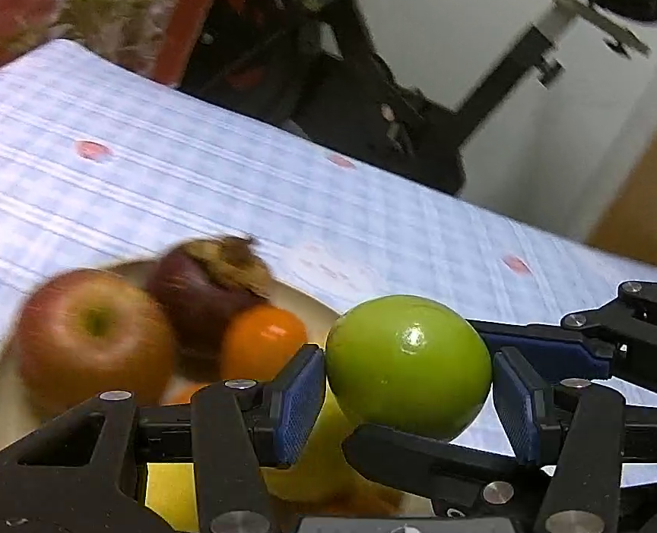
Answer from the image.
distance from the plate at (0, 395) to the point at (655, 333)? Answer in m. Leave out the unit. 0.230
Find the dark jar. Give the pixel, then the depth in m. No dark jar in view
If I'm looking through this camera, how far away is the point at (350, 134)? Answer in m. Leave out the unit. 1.177
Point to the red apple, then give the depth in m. (95, 342), 0.182 meters
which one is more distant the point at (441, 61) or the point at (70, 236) point at (441, 61)
